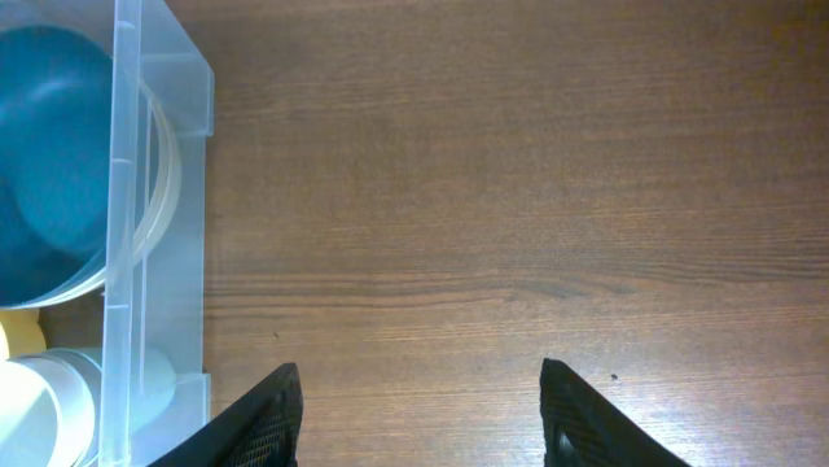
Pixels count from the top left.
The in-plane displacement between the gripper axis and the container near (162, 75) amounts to 7.0 inches to the left and 1.9 inches up.
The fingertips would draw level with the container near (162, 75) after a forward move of 9.5 inches.
